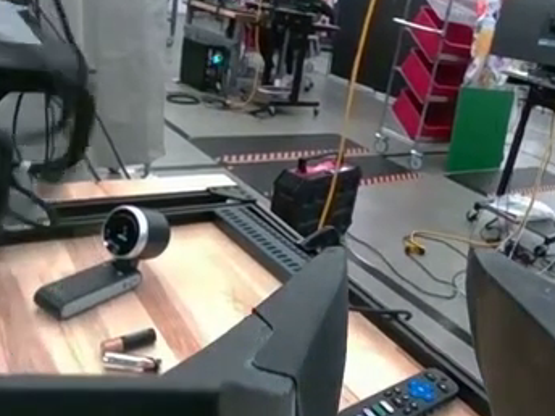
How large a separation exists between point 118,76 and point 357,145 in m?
2.58

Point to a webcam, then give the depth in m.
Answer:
(121,237), 0.614 m

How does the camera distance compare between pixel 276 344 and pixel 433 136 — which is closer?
pixel 276 344

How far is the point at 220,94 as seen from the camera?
213.09 inches

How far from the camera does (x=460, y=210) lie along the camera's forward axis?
3568mm

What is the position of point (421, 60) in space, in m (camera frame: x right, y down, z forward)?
(1.191, -1.216, 4.127)

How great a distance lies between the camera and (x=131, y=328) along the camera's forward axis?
1.854 feet

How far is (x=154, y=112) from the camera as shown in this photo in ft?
8.66

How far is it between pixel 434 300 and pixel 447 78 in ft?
7.73

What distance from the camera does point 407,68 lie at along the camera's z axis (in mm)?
4320

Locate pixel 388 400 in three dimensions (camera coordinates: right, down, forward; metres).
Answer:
(0.103, 0.177, 0.479)

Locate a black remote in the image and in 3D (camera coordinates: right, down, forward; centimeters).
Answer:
(394, 405), at (10.8, 18.1, 47.6)

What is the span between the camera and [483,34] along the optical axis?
12.742ft

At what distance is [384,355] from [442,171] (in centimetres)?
397.9

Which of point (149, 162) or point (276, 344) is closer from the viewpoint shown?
point (276, 344)

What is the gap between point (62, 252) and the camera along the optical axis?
2.223ft

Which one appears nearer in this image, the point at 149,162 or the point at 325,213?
the point at 325,213

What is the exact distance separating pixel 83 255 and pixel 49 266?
4.2cm

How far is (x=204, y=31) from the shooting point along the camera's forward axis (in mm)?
5428
